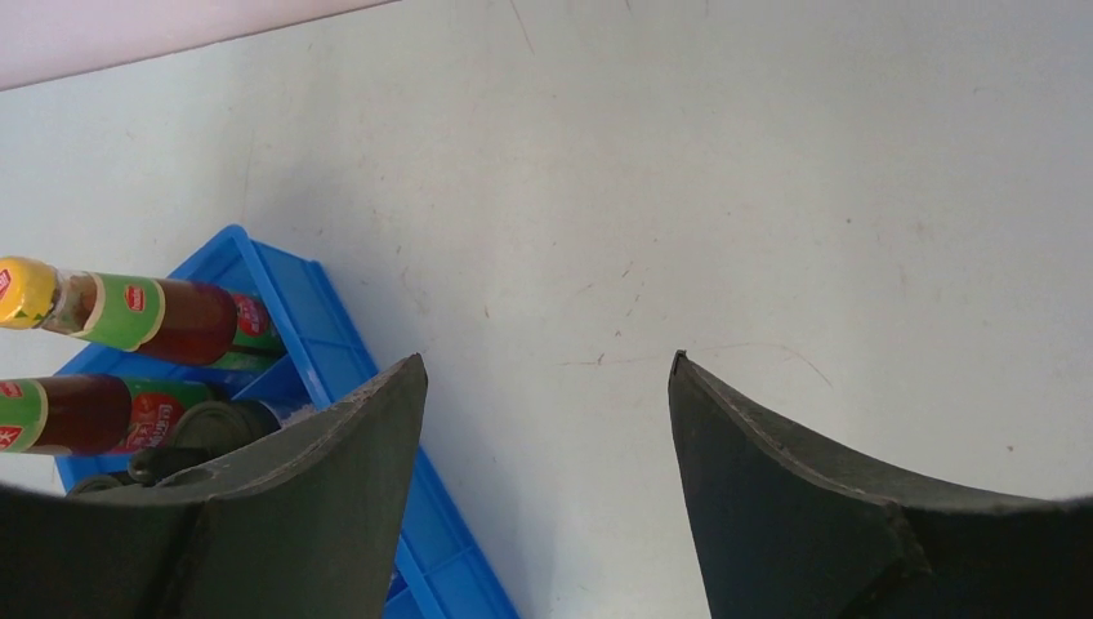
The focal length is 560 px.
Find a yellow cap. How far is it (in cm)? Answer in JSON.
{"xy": [29, 276], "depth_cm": 25.0}
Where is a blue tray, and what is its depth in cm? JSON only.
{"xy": [445, 587], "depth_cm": 31.0}
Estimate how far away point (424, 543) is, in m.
0.320
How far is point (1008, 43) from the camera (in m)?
0.333
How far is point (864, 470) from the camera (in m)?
0.078
